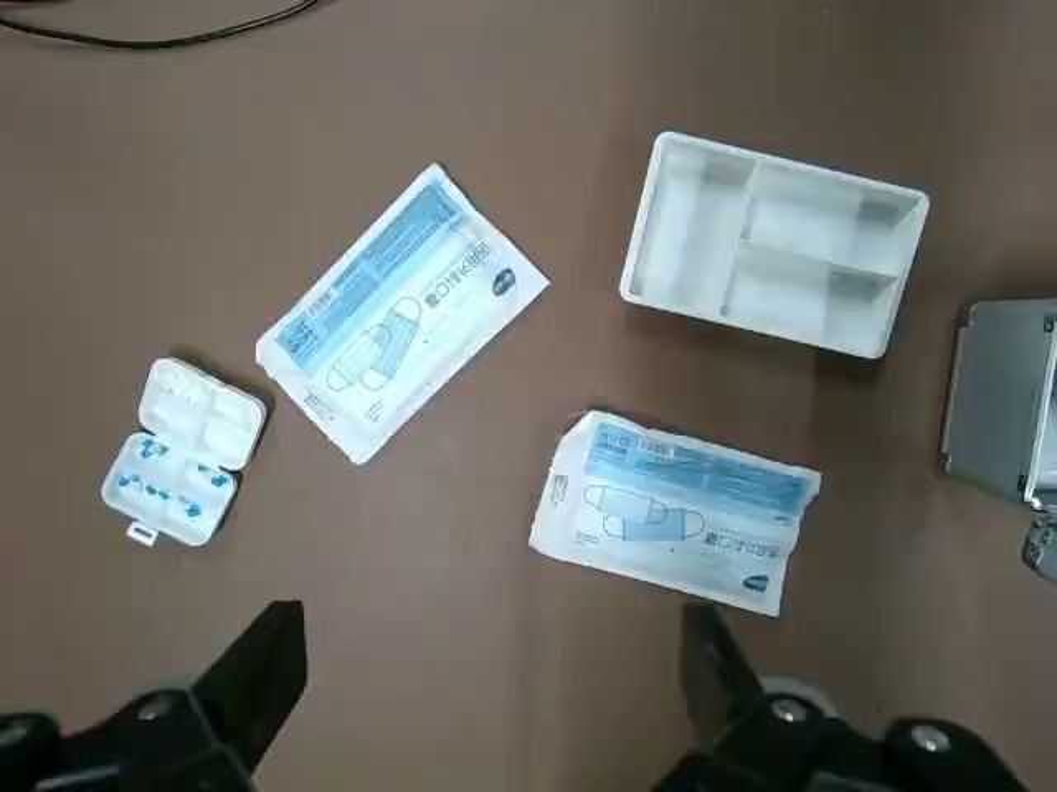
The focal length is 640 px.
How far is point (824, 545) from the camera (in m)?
0.602
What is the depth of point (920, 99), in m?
0.551
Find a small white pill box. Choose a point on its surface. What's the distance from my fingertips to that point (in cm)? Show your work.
Where the fingertips would meet: at (497, 612), depth ≈ 15.6 cm
Small white pill box: at (170, 479), depth ≈ 60.2 cm
Forward = object depth - fingertip depth = 60.2 - 15.6 = 44.6 cm
Right of the fingertips ≈ -33.2 cm
Down from the fingertips ≈ 2.0 cm
Straight-line distance = √(forward² + right² + down²) = √(44.6² + (-33.2)² + 2.0²) = 55.6 cm
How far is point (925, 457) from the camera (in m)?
0.590
